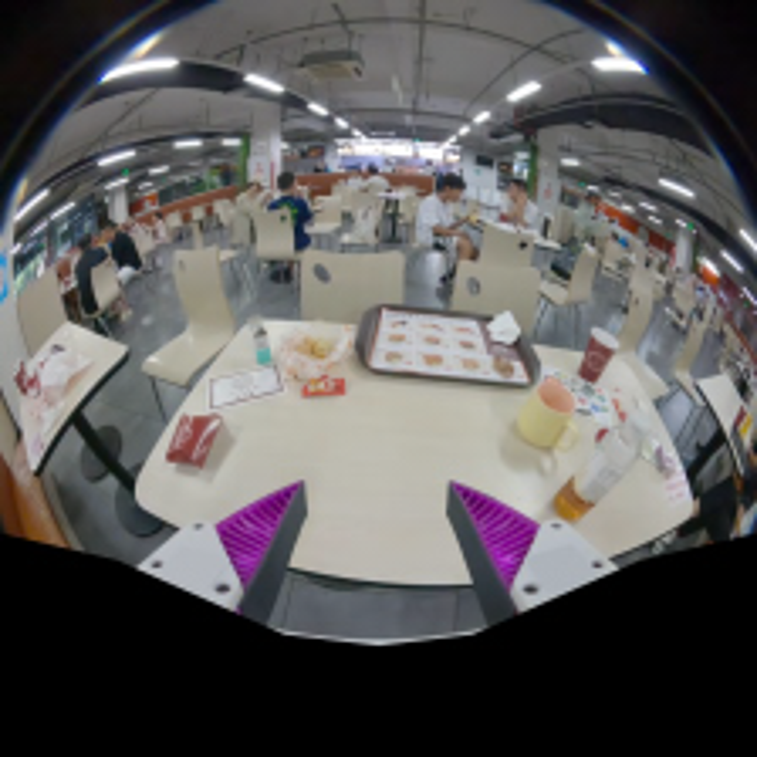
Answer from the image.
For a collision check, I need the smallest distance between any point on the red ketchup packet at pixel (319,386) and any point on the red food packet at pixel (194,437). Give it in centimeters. 16.6
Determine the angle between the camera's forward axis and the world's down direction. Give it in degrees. 49
